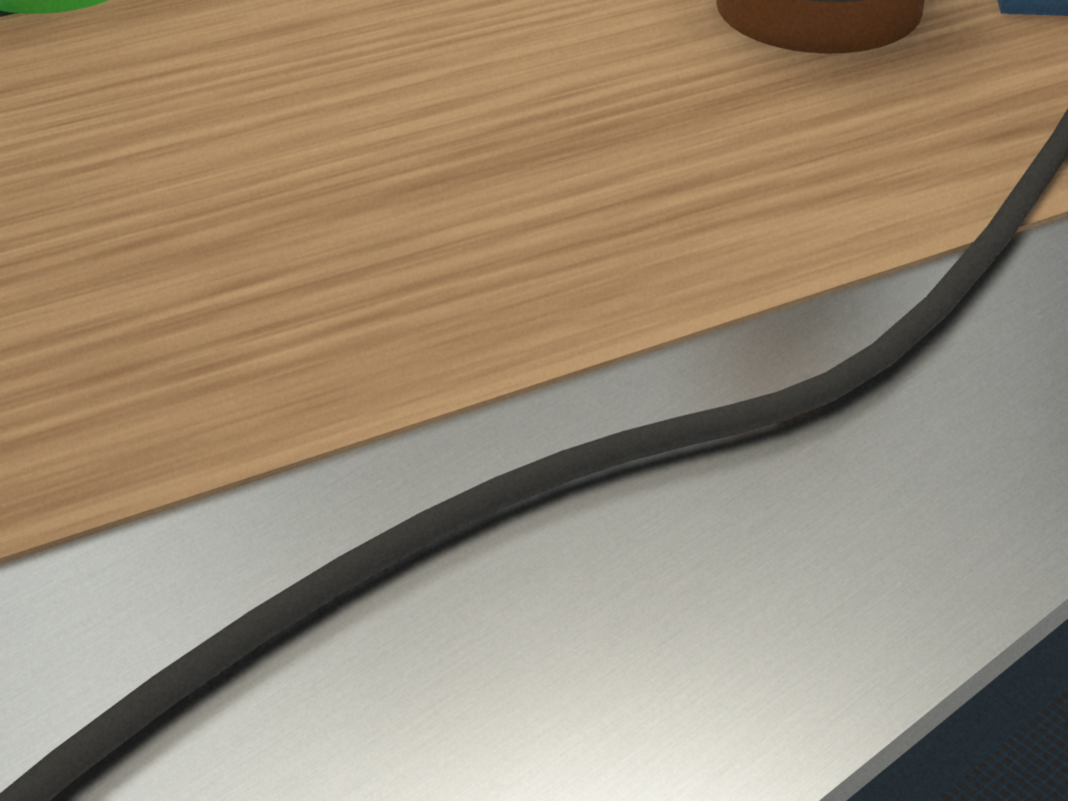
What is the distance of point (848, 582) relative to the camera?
0.982 feet

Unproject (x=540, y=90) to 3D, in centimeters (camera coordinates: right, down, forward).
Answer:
(0.2, -8.1, 43.4)

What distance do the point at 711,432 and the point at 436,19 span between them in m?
0.192

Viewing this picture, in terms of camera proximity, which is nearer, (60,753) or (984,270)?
(60,753)

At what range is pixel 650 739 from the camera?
27.3 centimetres

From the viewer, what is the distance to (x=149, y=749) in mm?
272

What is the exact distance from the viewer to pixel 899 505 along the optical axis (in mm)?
315

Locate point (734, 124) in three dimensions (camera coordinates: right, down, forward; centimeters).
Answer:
(5.0, -6.9, 42.0)

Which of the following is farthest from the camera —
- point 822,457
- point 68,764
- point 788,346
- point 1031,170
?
point 1031,170

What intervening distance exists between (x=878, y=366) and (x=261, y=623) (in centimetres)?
13.6

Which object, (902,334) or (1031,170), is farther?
(1031,170)

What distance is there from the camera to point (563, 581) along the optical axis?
0.300 metres

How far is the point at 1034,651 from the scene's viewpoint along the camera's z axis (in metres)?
0.291

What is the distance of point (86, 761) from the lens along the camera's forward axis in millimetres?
264

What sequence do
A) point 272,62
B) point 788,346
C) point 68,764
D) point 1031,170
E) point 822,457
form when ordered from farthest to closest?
1. point 272,62
2. point 1031,170
3. point 788,346
4. point 822,457
5. point 68,764

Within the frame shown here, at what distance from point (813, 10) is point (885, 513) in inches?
7.00

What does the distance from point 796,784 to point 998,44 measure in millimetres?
257

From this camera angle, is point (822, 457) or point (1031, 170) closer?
point (822, 457)

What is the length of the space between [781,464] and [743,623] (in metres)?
0.043

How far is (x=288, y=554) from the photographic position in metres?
0.306

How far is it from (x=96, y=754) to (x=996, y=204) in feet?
0.787

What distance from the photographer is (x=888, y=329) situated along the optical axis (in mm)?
346

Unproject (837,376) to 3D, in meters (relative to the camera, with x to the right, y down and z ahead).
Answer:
(0.060, -0.005, 0.333)
